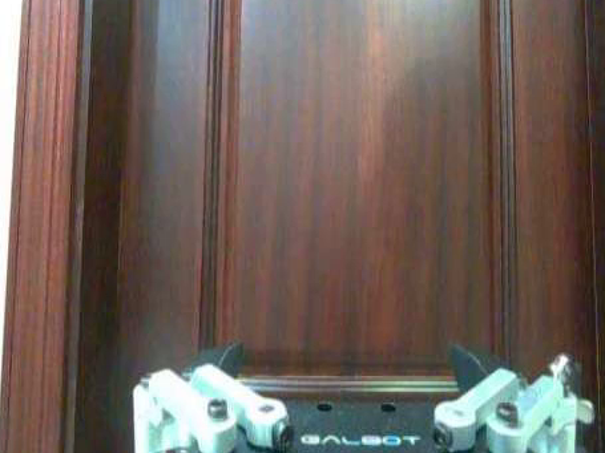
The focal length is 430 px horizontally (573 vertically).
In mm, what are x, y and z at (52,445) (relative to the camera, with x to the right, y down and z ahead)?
(-276, 182, 498)

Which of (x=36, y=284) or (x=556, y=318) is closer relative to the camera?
(x=36, y=284)

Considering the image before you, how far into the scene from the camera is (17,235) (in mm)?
519

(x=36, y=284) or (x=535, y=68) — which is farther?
(x=535, y=68)

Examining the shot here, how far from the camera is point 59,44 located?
1.737ft

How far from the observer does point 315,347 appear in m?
0.596

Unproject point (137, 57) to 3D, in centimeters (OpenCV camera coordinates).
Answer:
(-23.5, -18.1, 62.7)

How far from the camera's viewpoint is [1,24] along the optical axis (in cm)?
56.2

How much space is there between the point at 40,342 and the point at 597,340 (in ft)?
2.277

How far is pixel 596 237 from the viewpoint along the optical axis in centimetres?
56.9

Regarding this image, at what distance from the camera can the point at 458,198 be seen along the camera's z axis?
0.600m

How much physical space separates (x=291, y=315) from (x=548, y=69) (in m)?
0.453

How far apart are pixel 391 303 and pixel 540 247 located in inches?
8.53

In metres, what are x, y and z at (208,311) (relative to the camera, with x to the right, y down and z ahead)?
(-0.128, 0.087, 0.605)

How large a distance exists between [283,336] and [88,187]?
0.930 feet

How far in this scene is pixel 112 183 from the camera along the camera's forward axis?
0.587 meters

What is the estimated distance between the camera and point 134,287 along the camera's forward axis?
1.985 ft

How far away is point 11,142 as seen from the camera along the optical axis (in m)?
0.548

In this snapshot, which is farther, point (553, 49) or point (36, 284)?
point (553, 49)

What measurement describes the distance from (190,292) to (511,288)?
44.2 centimetres

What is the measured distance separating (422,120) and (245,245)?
28.4 cm
